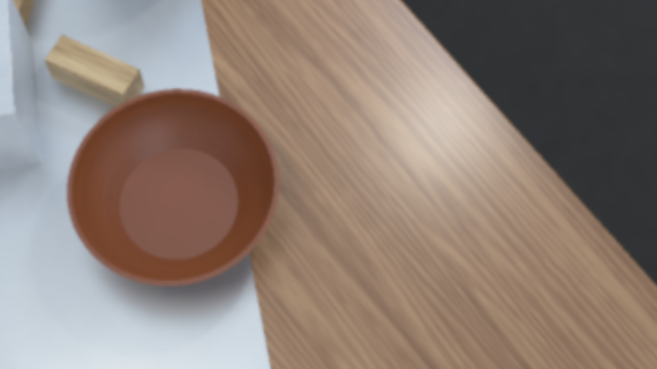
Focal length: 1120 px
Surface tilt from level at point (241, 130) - 59°
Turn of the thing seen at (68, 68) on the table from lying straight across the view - 26°
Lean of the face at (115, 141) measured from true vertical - 37°
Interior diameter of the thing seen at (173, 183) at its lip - 0.12 m
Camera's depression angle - 68°
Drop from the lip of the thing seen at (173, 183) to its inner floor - 0.03 m
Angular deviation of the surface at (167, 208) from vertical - 90°
